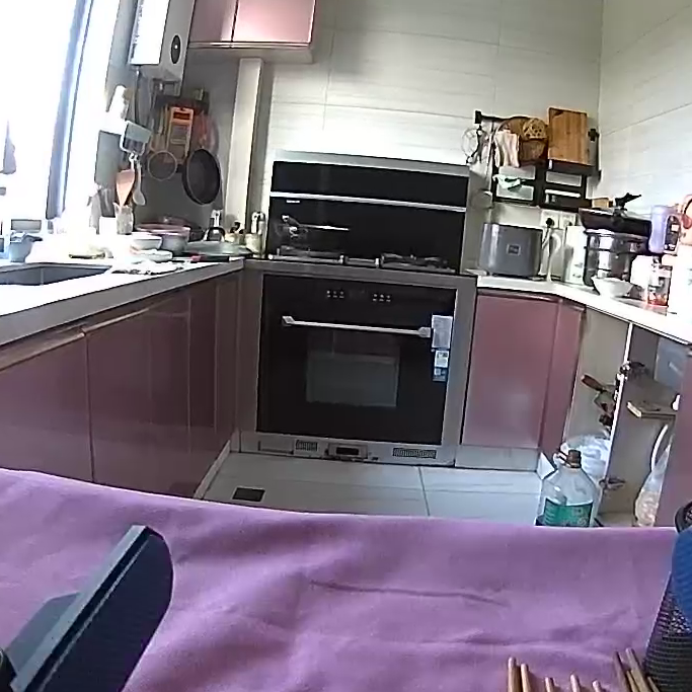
Prompt: Would a 100cm slot accommodate the oven at [363, 353] widthwise?
Response: yes

